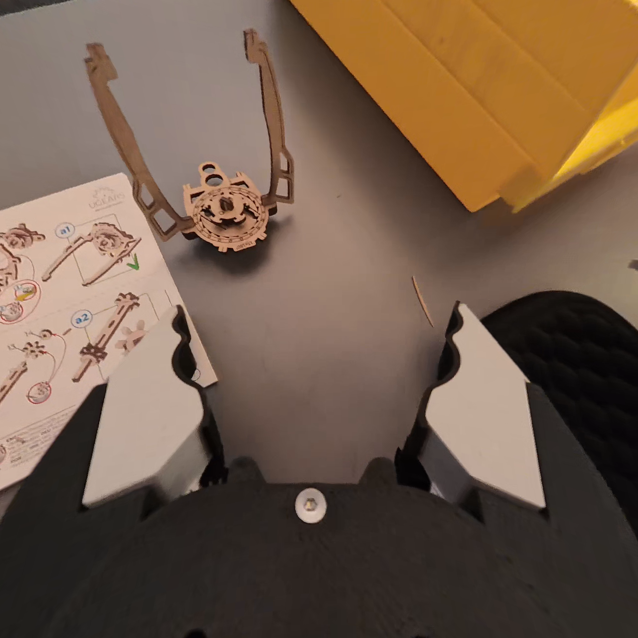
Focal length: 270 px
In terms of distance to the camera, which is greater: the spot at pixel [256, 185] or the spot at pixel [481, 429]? I think the spot at pixel [256, 185].
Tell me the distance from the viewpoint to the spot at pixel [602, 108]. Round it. About 10 centimeters.
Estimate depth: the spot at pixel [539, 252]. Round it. Roughly 18 centimeters from the viewpoint.
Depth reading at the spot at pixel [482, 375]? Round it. 8 centimeters or so.
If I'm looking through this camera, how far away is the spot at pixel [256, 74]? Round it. 20 centimeters.
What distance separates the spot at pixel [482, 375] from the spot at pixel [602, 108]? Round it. It's about 11 centimeters.
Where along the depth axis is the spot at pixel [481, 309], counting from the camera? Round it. Around 16 centimeters.
